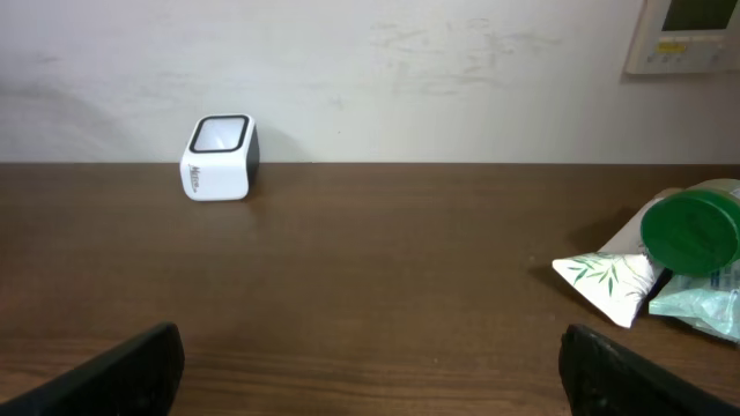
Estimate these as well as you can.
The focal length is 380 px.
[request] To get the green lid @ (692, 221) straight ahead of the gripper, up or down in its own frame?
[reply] You'd move down.
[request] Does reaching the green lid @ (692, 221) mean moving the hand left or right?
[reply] Easy: right.
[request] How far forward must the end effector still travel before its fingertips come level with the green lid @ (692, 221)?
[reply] Close to 201 mm.
